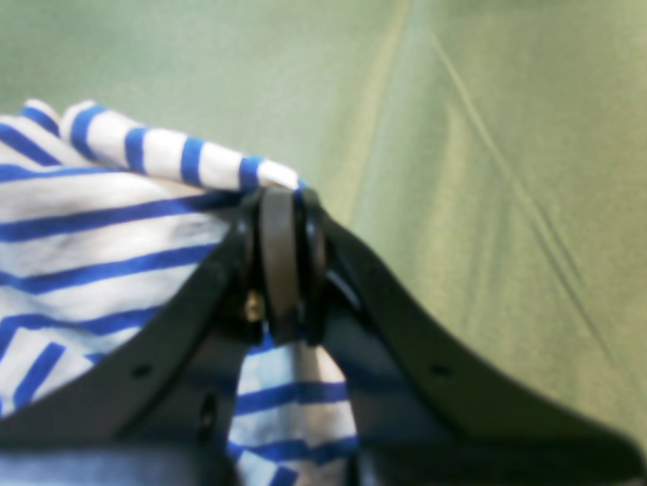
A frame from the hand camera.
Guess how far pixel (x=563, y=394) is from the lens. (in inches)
5 in
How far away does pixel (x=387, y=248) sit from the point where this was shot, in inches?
5 in
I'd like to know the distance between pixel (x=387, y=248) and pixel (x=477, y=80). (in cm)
8 cm
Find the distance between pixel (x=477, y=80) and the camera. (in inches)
6 in
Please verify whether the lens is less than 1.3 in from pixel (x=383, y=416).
nope
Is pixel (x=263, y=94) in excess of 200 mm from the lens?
nope
